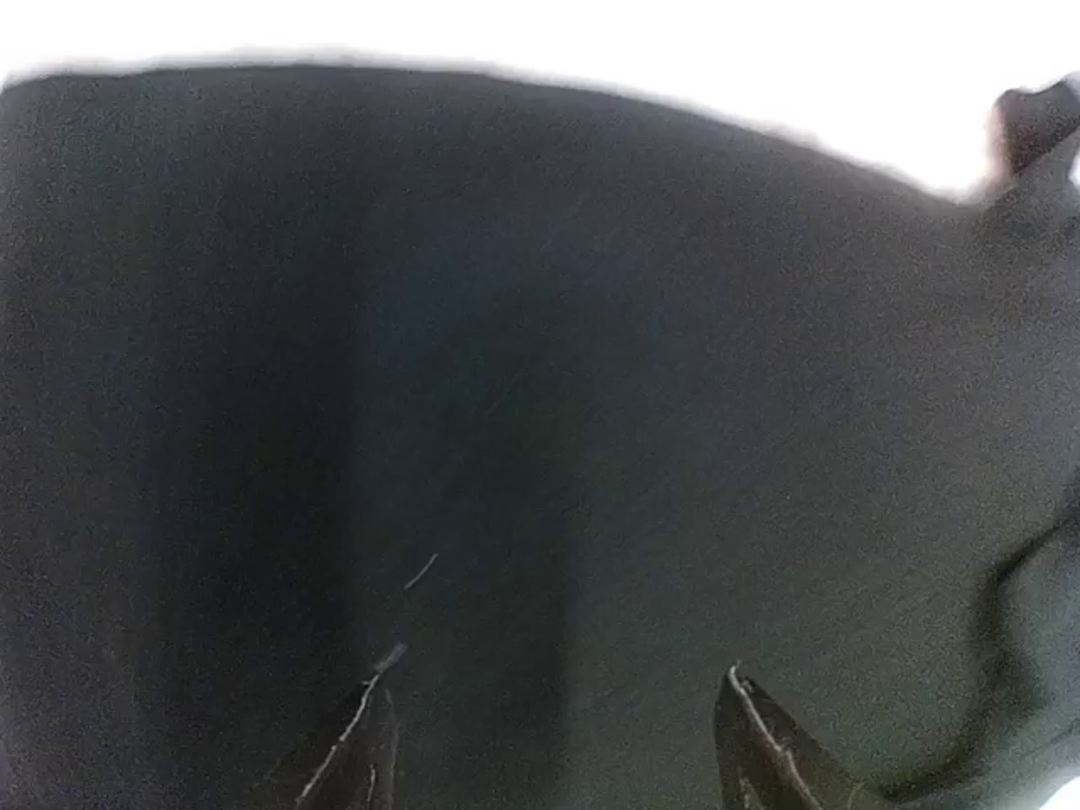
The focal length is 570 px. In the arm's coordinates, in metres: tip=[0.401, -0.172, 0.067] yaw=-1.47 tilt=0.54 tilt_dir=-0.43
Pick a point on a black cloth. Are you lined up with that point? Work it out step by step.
Black cloth: pixel (706, 395)
Going straight down, the gripper lands at: (497, 620)
Offset right in the image ≈ 0.063 m
Offset up in the image ≈ 0.060 m
Image right, in the arm's axes = (cos(yaw), sin(yaw)) = (cos(-1.47), sin(-1.47)) = (0.101, -0.995)
Image up, in the arm's axes = (-sin(yaw), cos(yaw)) = (0.995, 0.101)
Move = offset right × image right + offset up × image up = 0.063 × (0.101, -0.995) + 0.060 × (0.995, 0.101) = (0.066, -0.057) m
Target = tip + move = (0.401, -0.172) + (0.066, -0.057) = (0.467, -0.229) m
Length of the move = √(0.066² + (-0.057)²) = 0.087 m
Lined up (within 0.02 m)? 0.087 ≥ 0.02, so no
